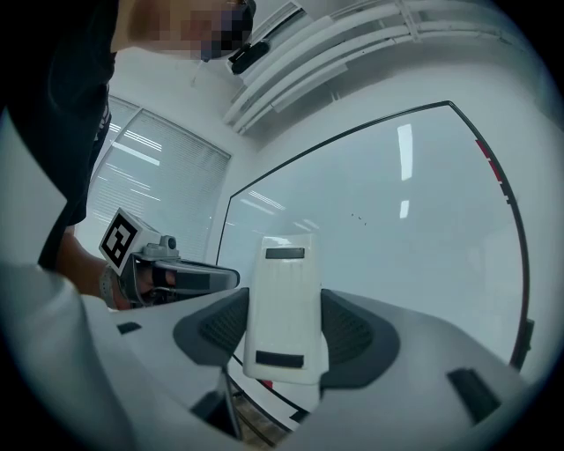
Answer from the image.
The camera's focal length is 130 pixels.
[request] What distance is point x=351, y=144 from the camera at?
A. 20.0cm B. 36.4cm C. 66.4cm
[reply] B
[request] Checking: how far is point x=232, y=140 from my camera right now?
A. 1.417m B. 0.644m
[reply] A
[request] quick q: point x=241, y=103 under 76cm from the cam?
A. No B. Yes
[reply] A
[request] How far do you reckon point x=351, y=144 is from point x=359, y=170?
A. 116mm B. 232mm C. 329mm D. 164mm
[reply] A
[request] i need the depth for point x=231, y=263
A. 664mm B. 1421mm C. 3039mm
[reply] A
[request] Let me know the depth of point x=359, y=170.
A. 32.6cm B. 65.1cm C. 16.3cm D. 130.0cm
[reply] A
